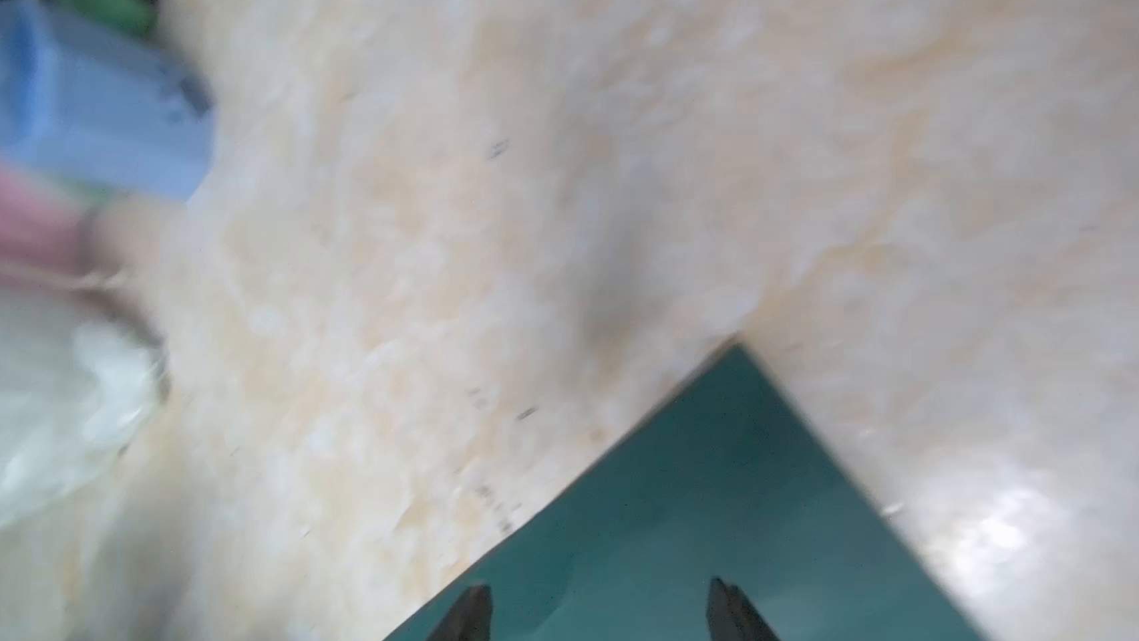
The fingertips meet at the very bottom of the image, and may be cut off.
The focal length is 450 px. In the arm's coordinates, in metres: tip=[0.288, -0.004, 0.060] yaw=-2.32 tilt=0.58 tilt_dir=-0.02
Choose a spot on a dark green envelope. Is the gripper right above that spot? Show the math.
Dark green envelope: at (719, 494)
Spot straight below the gripper: (652, 519)
Gap right in the picture ~ 0.020 m
Gap up in the picture ~ 0.011 m
Picture right, in the arm's axes = (cos(yaw), sin(yaw)) = (cos(-2.32), sin(-2.32)) = (-0.681, -0.732)
Picture up, in the arm's axes = (-sin(yaw), cos(yaw)) = (0.732, -0.681)
Move = gap right * picture right + gap up * picture up = 0.020 * (-0.681, -0.732) + 0.011 * (0.732, -0.681) = (-0.006, -0.022) m
Target = tip + move = (0.288, -0.004) + (-0.006, -0.022) = (0.282, -0.026) m
Length of the move = sqrt((-0.006)**2 + (-0.022)**2) = 0.023 m
Lined up (within 0.02 m)? 0.023 >= 0.02, so no
